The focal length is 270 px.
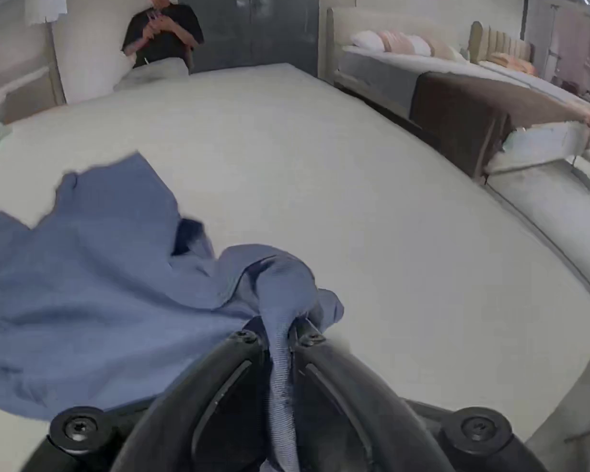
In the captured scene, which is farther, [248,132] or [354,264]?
[248,132]

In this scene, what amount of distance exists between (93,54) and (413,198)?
3021 mm

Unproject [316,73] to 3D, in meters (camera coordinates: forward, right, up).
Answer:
(2.707, 0.252, 1.833)

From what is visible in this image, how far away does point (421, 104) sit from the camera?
149.4cm

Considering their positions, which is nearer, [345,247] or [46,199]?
[345,247]

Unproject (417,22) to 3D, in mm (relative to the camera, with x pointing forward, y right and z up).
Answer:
(2332, 1497, 2461)

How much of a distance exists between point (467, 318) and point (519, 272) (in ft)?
0.393

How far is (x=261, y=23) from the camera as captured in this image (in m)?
2.172

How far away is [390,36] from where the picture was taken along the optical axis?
6.962 feet

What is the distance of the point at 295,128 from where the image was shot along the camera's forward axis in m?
0.549

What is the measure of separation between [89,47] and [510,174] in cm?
374.8

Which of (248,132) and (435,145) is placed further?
(435,145)

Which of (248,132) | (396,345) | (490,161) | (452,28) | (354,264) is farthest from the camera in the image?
(452,28)

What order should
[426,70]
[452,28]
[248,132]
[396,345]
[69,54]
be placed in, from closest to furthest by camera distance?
[396,345] → [248,132] → [426,70] → [69,54] → [452,28]

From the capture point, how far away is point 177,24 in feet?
4.015

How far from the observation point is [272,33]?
227.4 centimetres

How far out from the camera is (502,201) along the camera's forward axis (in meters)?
1.296

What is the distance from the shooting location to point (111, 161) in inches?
17.38

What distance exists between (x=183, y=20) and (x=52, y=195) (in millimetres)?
1584

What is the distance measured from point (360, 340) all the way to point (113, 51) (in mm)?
3000

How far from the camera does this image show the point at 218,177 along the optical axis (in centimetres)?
40.3

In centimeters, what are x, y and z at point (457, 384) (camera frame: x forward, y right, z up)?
(18.6, 13.7, -13.0)

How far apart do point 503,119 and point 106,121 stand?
5.459 feet
